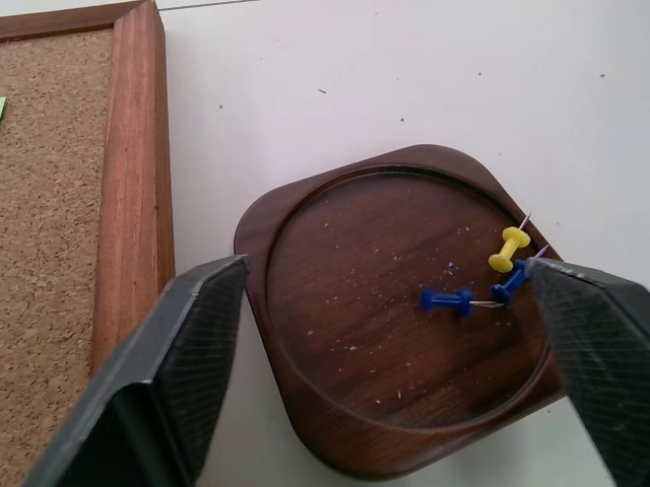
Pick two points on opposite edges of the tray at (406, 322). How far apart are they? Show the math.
Real span: about 9.7 cm
Endpoints: (356, 163), (449, 454)
Span in the image = sqrt((449 - 356)^2 + (454 - 163)^2) = 305 px
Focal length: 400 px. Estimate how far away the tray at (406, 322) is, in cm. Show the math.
Distance = focal length * real span / span in the image = 400 * 9.7 / 305 = 12.7 cm
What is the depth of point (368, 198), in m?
0.14
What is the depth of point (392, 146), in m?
0.16
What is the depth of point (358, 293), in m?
0.12
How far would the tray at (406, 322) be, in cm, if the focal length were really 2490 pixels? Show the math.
Distance = focal length * real span / span in the image = 2490 * 9.7 / 305 = 79.2 cm
